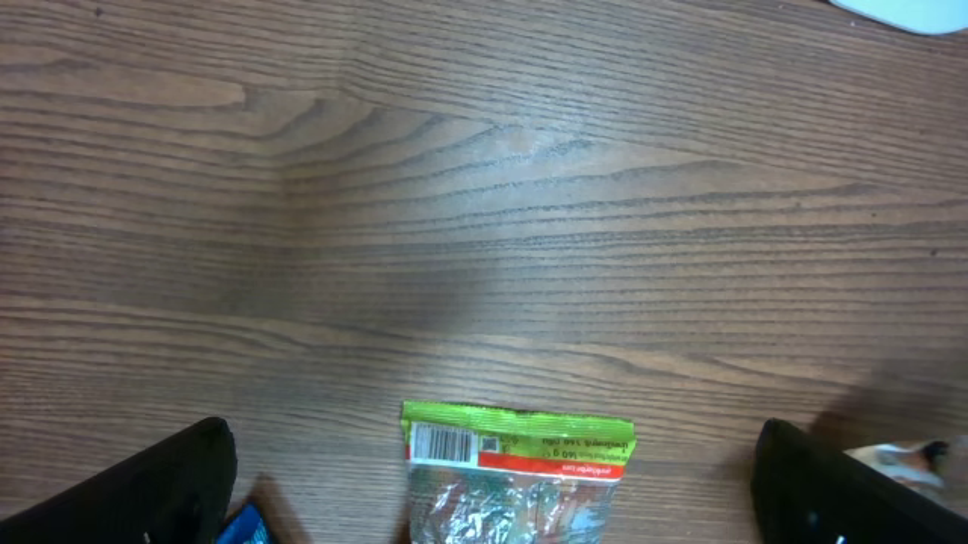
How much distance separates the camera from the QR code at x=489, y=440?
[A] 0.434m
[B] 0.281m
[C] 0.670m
[B] 0.281m
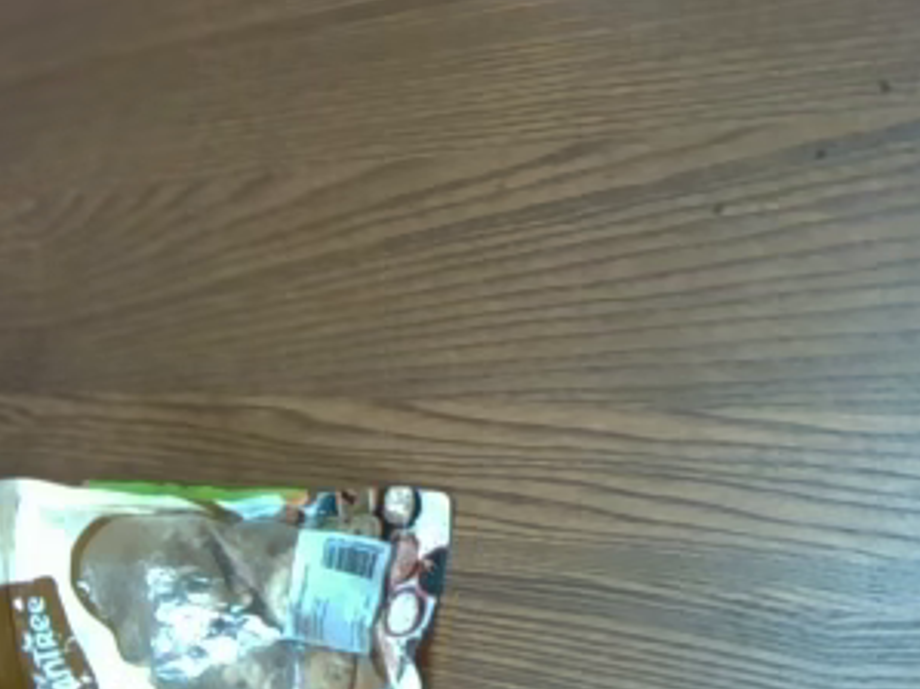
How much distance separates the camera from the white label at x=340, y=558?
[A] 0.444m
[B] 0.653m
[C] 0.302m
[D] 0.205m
[A] 0.444m
